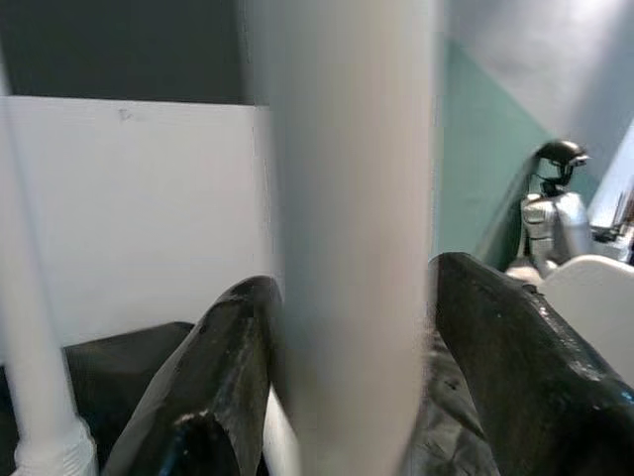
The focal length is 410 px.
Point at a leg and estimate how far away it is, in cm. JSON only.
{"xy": [352, 247], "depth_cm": 7.0}
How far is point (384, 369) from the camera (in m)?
0.078
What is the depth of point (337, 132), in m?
0.066
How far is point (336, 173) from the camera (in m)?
0.067
